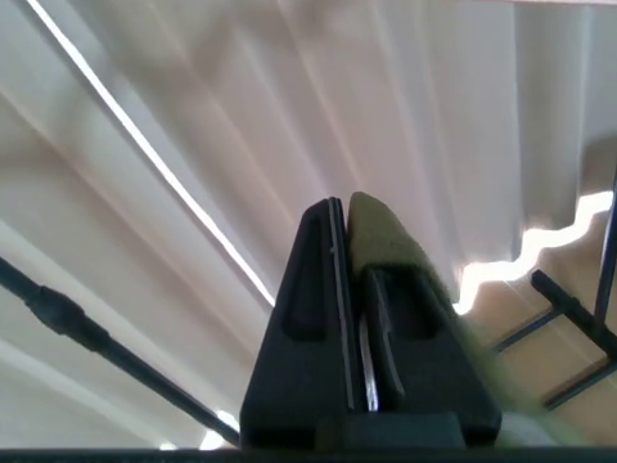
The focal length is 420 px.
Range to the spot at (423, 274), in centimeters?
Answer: The depth is 10 centimeters.
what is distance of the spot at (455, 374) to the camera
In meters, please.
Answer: I'd estimate 0.08 meters.
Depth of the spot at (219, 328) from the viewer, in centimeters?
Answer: Maybe 94 centimeters.
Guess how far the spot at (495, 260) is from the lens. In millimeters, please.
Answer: It's about 1109 millimeters away.
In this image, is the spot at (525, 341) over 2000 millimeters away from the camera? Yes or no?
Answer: no
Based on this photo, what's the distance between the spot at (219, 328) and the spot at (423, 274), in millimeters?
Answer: About 890 millimeters, straight-line.
